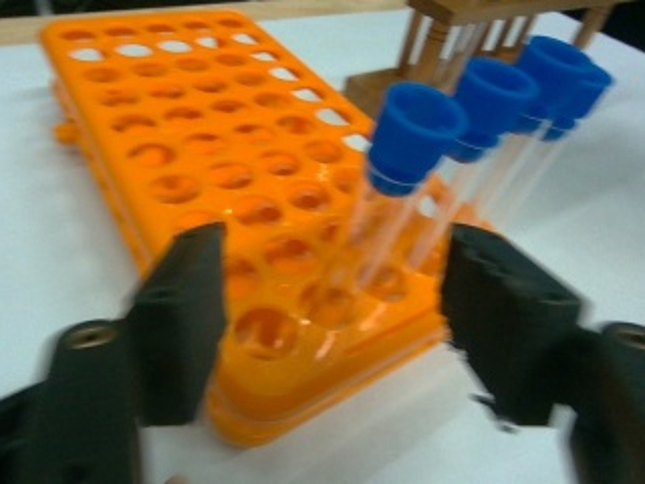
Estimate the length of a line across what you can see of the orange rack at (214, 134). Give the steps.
True span ≈ 12.7 cm
Edge pixels: (129, 249), (368, 119)
Span in the image = √((368 - 129)² + (249 - 119)²) = 272 px
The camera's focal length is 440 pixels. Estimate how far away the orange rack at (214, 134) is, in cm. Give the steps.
Distance = focal length × true span / span in the image = 440 × 12.7 / 272 = 20.5 cm
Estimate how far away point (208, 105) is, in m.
0.204
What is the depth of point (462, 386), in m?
0.178
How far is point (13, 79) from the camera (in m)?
0.281
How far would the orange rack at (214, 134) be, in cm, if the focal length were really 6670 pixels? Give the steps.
Distance = focal length × true span / span in the image = 6670 × 12.7 / 272 = 311.4 cm
